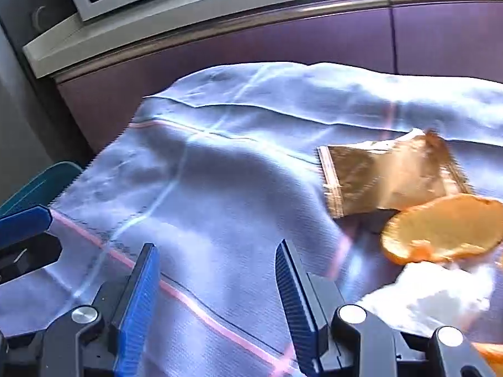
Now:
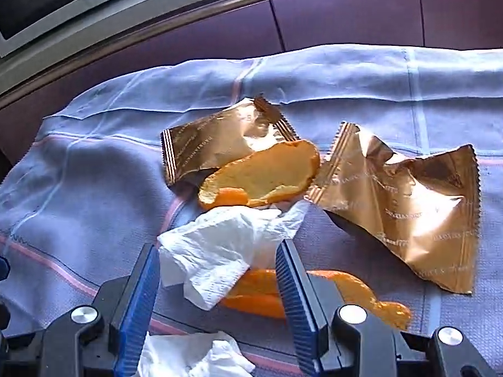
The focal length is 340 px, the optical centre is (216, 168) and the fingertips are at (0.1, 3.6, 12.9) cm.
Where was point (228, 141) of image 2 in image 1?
[404, 179]
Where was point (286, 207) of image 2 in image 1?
[468, 268]
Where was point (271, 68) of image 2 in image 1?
[427, 94]
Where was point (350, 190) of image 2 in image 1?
out of view
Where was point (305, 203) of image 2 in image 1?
[492, 269]
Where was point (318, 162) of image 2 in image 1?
out of view
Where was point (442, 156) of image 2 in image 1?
out of view
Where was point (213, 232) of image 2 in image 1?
[429, 302]
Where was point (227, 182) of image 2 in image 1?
[407, 228]
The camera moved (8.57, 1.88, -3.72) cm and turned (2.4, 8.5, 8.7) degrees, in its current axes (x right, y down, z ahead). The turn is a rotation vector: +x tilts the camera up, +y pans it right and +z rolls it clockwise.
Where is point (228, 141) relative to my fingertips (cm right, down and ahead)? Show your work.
Match in image 1: (404, 179)
Lens distortion: too large to triangulate
Depth ≈ 25.0 cm
Right of the camera = (x − centre x) × depth ÷ focal length = (228 − 216) × 25.0 ÷ 340 = 0.9 cm
Down from the camera = (y − centre y) × depth ÷ focal length = (141 − 168) × 25.0 ÷ 340 = -2.0 cm
From the fingertips = (right, down, depth) − fingertips = (0.9, -2.0, 25.0) − (0.1, 3.6, 12.9) = (0.8, -5.6, 12.1) cm
Would closing now pinch that exact spot? no
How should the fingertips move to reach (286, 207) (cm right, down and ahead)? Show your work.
Match in image 1: (468, 268)
Lens distortion: too large to triangulate
Depth ≈ 20.3 cm
Right of the camera = (x − centre x) × depth ÷ focal length = (286 − 216) × 20.3 ÷ 340 = 4.2 cm
Down from the camera = (y − centre y) × depth ÷ focal length = (207 − 168) × 20.3 ÷ 340 = 2.3 cm
From the fingertips = (right, down, depth) − fingertips = (4.2, 2.3, 20.3) − (0.1, 3.6, 12.9) = (4.1, -1.3, 7.4) cm
Would closing now pinch that exact spot? no
